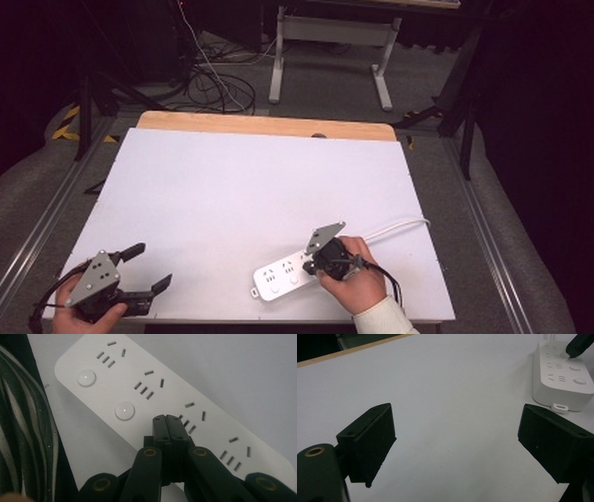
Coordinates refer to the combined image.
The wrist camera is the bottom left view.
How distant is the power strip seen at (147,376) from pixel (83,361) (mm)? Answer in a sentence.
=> A string stretched from pixel (83,361) to the power strip seen at (147,376) would measure 56 millimeters.
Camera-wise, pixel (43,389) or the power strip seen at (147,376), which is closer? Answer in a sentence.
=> In the comparison between pixel (43,389) and the power strip seen at (147,376), the closer to the camera is the power strip seen at (147,376).
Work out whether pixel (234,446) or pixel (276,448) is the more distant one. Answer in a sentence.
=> Between pixel (234,446) and pixel (276,448), the more distant from the lens is pixel (276,448).
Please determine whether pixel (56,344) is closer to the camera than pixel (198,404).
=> No
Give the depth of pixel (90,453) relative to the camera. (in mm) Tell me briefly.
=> From the lens, pixel (90,453) is about 142 millimeters away.
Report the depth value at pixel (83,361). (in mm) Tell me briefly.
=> Measured from the camera, pixel (83,361) is 128 millimeters away.
